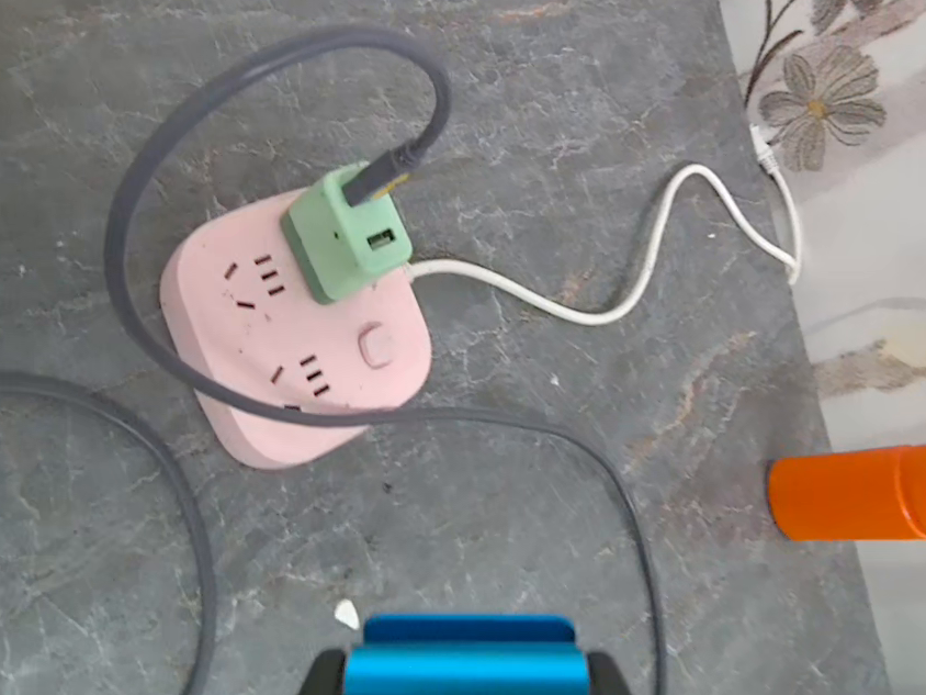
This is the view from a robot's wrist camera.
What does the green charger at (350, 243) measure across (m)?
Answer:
0.045 meters
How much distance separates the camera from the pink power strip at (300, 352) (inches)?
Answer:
11.6 inches
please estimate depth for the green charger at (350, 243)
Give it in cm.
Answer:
27.0 centimeters
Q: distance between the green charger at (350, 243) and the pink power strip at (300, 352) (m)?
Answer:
0.052 meters
